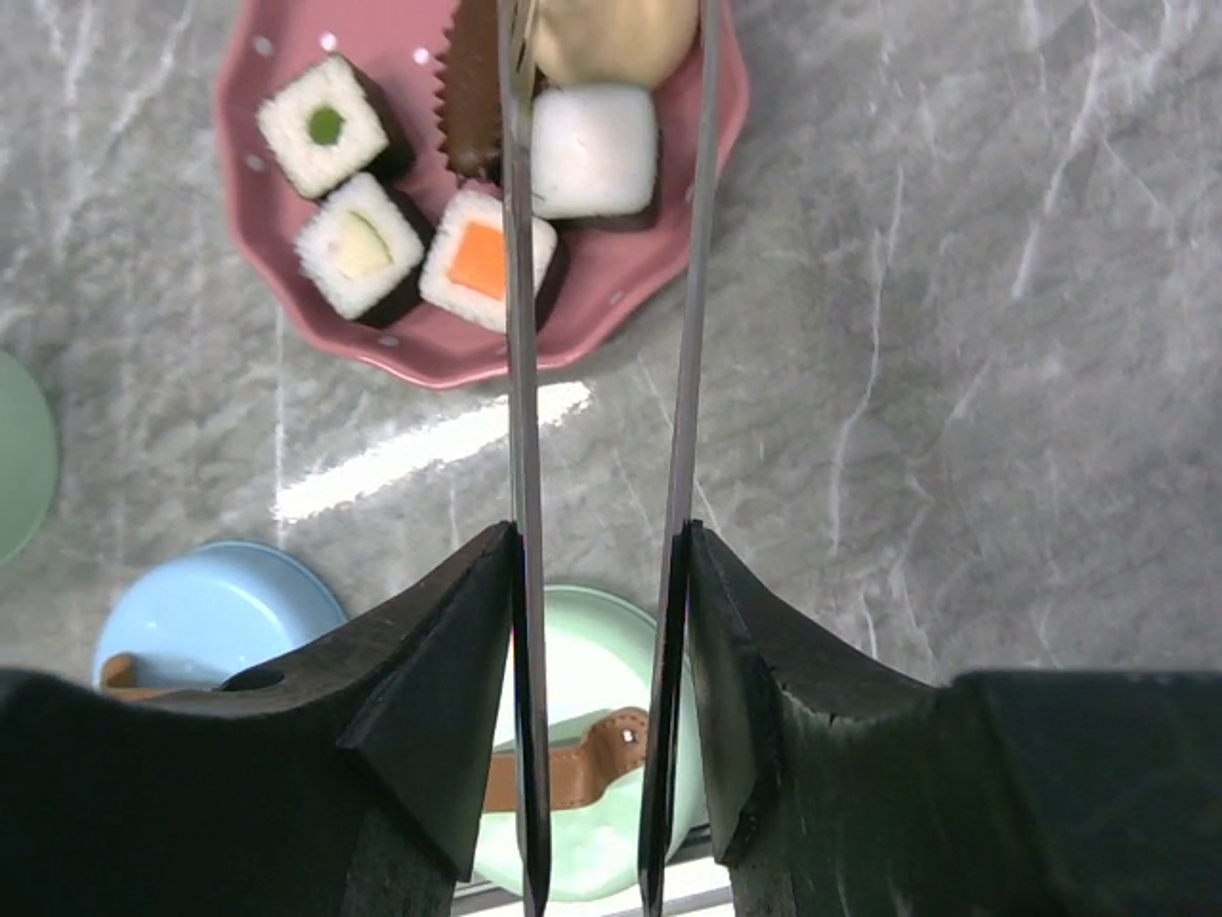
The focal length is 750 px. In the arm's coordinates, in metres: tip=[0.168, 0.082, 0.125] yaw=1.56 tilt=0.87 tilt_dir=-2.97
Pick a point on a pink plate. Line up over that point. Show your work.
Pink plate: pixel (478, 354)
Spot straight below the gripper: (686, 497)
Gap right in the picture ≈ -0.074 m
Gap up in the picture ≈ 0.052 m
Picture right, in the arm's axes = (cos(yaw), sin(yaw)) = (cos(1.56), sin(1.56)) = (0.011, 1.000)
Picture up, in the arm's axes = (-sin(yaw), cos(yaw)) = (-1.000, 0.011)
Move = gap right * picture right + gap up * picture up = -0.074 * (0.011, 1.000) + 0.052 * (-1.000, 0.011) = (-0.053, -0.073) m
Target = tip + move = (0.168, 0.082) + (-0.053, -0.073) = (0.115, 0.009) m
Distance to move = sqrt((-0.053)^2 + (-0.073)^2) = 0.090 m
Lined up to begin with (within 0.02 m)? 0.090 >= 0.02, so no
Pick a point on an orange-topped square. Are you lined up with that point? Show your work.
Orange-topped square: pixel (489, 258)
Spot straight below the gripper: (686, 497)
Gap right in the picture ≈ -0.061 m
Gap up in the picture ≈ 0.081 m
Picture right, in the arm's axes = (cos(yaw), sin(yaw)) = (cos(1.56), sin(1.56)) = (0.011, 1.000)
Picture up, in the arm's axes = (-sin(yaw), cos(yaw)) = (-1.000, 0.011)
Move = gap right * picture right + gap up * picture up = -0.061 * (0.011, 1.000) + 0.081 * (-1.000, 0.011) = (-0.082, -0.060) m
Target = tip + move = (0.168, 0.082) + (-0.082, -0.060) = (0.086, 0.022) m
Distance to move = sqrt((-0.082)^2 + (-0.060)^2) = 0.102 m
Lined up (within 0.02 m)? 0.102 >= 0.02, so no
